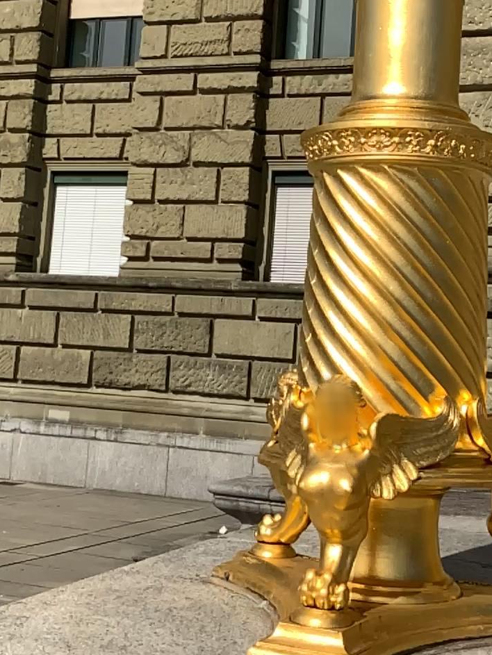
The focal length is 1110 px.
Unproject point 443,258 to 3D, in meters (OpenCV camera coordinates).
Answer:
(0.39, -0.13, 2.17)

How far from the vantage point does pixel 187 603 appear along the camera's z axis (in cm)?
230

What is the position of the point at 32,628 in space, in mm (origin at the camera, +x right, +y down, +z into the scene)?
(-387, 543, 2097)

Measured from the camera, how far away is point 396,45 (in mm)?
2166

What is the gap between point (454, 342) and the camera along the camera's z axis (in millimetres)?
2172

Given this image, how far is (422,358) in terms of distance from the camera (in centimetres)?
214

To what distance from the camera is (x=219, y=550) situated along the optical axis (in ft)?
9.06

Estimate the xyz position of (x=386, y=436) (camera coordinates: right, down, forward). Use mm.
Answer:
(254, 195, 2033)

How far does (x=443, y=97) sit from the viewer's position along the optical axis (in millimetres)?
2190

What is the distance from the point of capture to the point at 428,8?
2147 millimetres

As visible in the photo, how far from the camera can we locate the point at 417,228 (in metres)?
2.15

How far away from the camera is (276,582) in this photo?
2.36m
